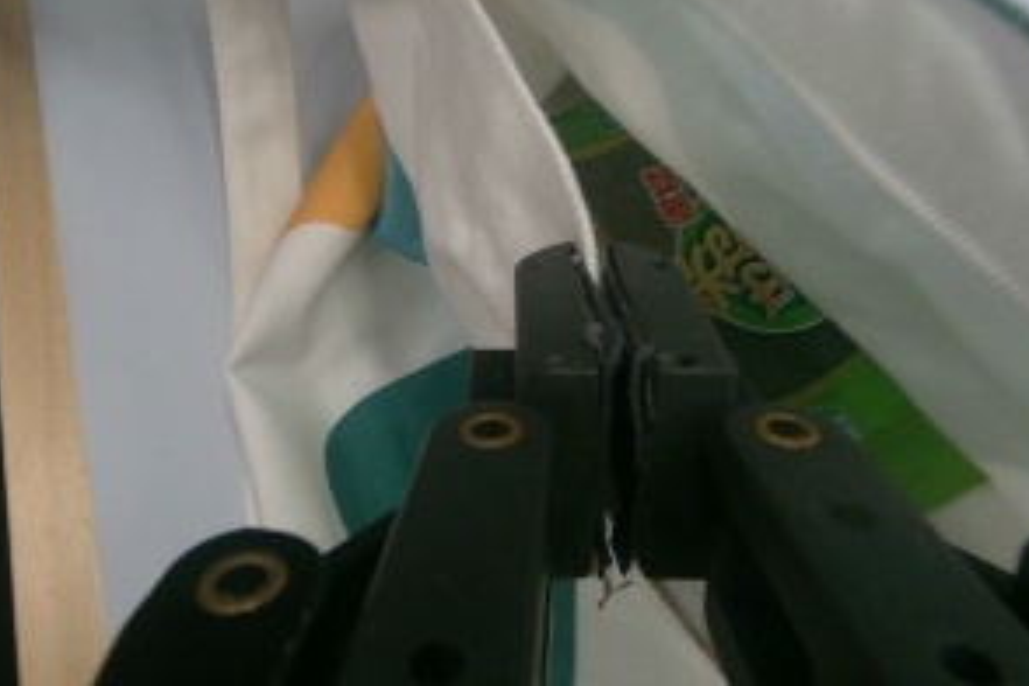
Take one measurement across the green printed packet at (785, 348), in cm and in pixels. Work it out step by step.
Actual size ≈ 15.3 cm
Edges: (553, 115), (939, 502)
Size in the image = √((939 − 553)² + (502 − 115)²) = 547 px
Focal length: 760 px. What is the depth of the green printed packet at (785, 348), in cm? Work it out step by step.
Distance = focal length × actual size / size in the image = 760 × 15.3 / 547 = 21.3 cm
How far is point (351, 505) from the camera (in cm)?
19.7
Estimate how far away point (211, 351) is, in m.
0.235
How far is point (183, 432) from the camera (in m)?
0.224
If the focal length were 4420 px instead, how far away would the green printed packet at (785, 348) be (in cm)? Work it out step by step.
Distance = focal length × actual size / size in the image = 4420 × 15.3 / 547 = 123.6 cm
